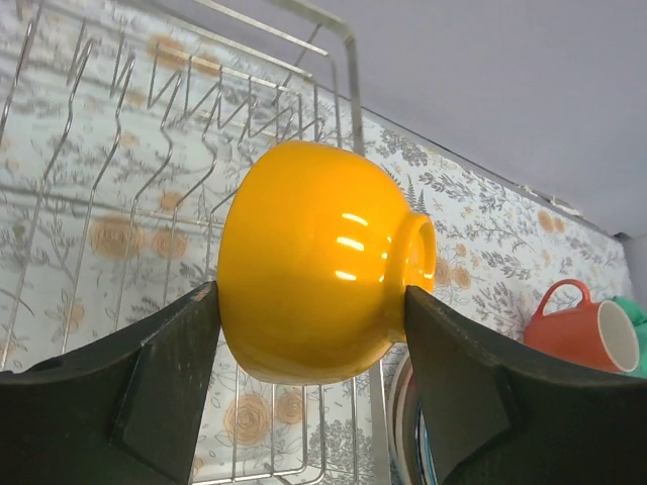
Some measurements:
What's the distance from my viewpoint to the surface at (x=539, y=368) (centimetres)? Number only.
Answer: 7.3
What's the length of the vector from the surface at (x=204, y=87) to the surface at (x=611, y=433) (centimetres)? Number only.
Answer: 42.6
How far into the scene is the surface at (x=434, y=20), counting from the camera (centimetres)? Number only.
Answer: 41.8
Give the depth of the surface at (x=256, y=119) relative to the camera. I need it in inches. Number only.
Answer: 16.6
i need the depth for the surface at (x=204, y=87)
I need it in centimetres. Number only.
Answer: 40.2
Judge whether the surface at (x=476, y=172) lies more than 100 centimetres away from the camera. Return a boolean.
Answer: False
